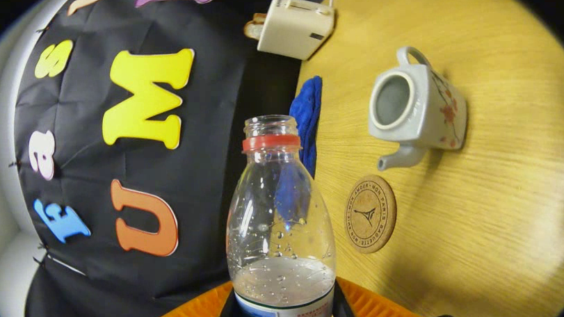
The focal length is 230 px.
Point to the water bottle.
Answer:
(280,262)

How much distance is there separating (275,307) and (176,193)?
618 mm

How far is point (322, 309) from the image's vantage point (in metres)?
0.082

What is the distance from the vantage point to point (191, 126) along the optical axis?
594mm

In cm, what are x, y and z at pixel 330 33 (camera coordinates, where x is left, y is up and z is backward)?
(-10.6, 32.9, -41.9)

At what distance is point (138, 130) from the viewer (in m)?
0.566

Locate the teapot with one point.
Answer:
(415, 109)

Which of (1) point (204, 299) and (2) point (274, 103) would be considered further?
(2) point (274, 103)

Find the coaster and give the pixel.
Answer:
(370, 213)

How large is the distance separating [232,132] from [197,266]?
1.697 ft

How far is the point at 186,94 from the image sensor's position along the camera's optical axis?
1.896ft

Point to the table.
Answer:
(504, 213)

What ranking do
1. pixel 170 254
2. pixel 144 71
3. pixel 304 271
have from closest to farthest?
pixel 304 271 → pixel 144 71 → pixel 170 254

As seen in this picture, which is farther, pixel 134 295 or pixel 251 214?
pixel 134 295

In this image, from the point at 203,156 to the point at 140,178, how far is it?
22.9 cm

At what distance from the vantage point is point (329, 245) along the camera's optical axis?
95mm

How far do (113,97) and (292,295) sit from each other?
77.4cm

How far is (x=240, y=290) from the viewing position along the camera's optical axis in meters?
0.086

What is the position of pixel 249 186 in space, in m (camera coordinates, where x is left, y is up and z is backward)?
(0.014, -0.014, -0.095)

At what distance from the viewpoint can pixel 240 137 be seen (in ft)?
2.015

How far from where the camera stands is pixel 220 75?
0.585m
